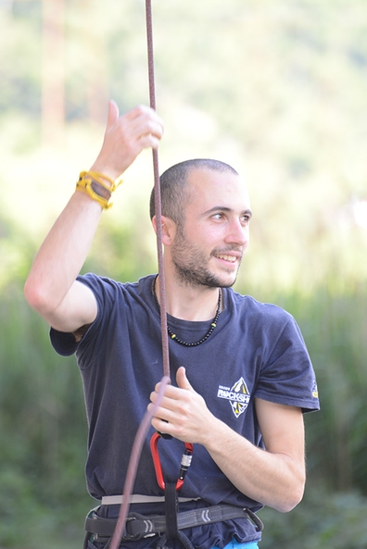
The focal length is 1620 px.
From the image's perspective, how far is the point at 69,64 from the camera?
46.8m

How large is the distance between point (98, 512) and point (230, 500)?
1.41 ft

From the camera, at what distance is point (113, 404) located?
513 cm

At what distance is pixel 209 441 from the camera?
4523 mm

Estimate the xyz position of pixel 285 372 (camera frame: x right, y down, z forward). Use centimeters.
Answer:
(33, 32, 522)

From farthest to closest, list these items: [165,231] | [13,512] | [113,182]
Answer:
[13,512] > [165,231] > [113,182]

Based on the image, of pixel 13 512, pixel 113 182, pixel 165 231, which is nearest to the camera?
pixel 113 182

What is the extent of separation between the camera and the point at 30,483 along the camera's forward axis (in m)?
14.2

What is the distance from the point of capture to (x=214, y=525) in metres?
5.01

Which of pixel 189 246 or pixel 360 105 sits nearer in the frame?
pixel 189 246

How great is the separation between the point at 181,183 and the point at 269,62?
41836 mm

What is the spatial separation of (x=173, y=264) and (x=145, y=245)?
12563mm

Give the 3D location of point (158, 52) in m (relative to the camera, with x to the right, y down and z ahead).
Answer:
(-0.74, -6.46, 47.19)

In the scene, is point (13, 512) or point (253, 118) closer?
point (13, 512)

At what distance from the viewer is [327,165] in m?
43.3

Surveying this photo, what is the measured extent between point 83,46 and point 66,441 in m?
33.1

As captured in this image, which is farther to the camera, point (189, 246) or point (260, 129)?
point (260, 129)

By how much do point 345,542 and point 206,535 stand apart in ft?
15.7

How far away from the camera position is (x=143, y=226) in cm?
2037

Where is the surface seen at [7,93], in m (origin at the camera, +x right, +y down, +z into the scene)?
(-5.05, -5.19, 46.65)

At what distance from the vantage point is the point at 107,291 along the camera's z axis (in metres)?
5.30

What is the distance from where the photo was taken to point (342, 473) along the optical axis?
1142 cm

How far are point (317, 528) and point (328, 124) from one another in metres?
35.1
